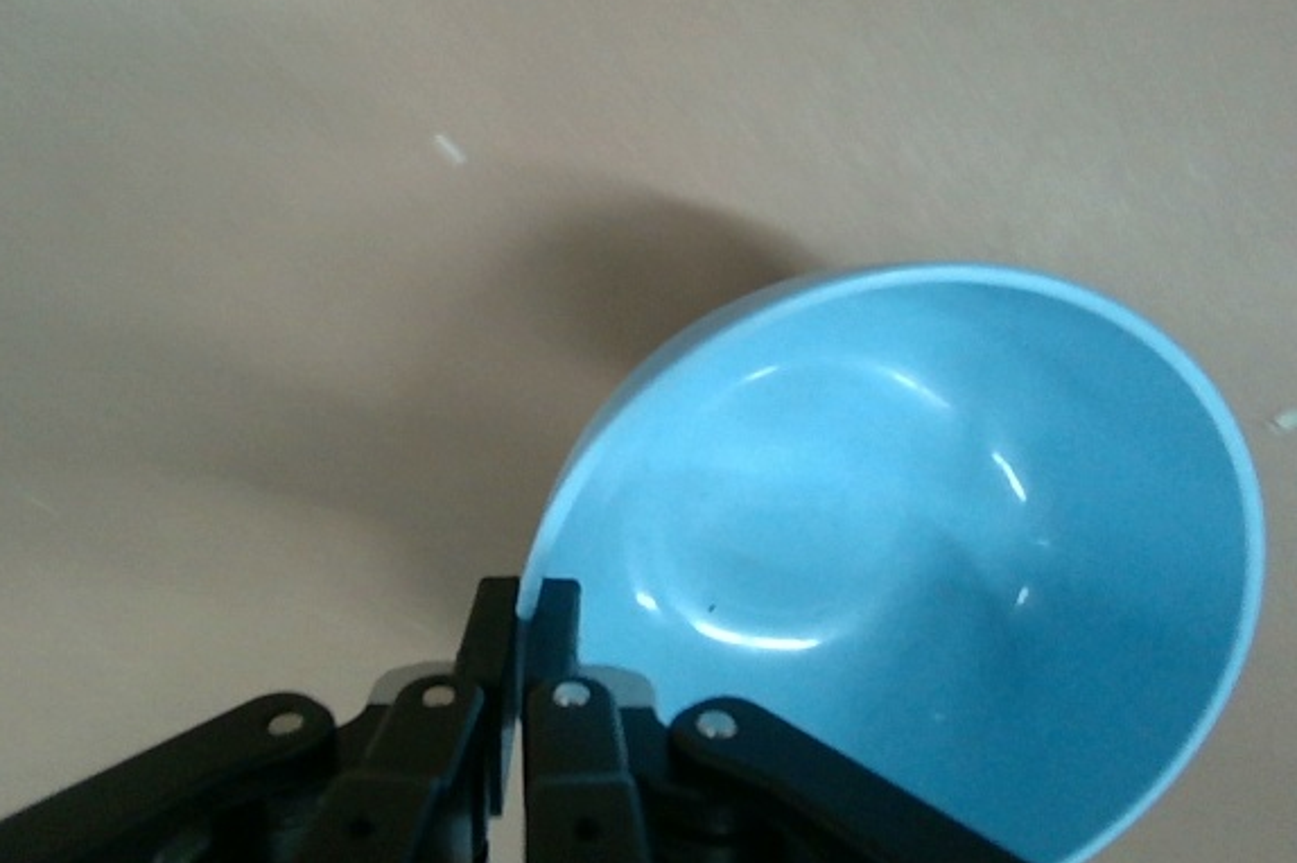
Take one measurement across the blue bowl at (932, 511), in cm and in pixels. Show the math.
Real size ≈ 12.1 cm
Edges: (612, 400), (1245, 649)
Apparent size = √((1245 − 612)² + (649 − 400)²) = 680 px
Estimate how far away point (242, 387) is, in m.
0.214
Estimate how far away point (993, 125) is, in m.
0.210
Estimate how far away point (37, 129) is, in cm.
19.7
